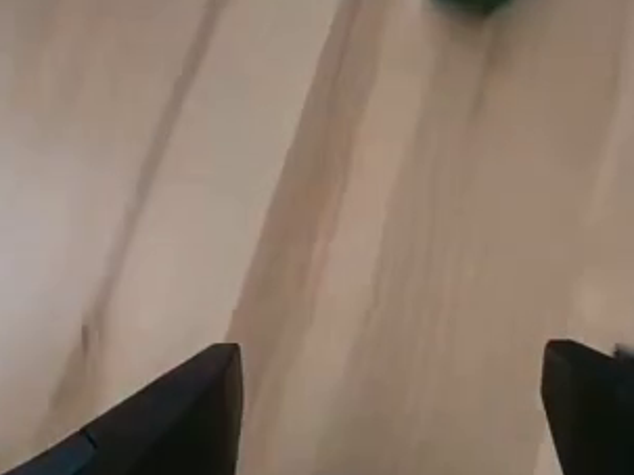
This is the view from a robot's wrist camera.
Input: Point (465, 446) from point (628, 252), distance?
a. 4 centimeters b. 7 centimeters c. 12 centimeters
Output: c
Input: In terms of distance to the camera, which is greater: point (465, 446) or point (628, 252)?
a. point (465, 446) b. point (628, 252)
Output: b
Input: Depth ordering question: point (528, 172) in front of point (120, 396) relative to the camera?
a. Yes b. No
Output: b
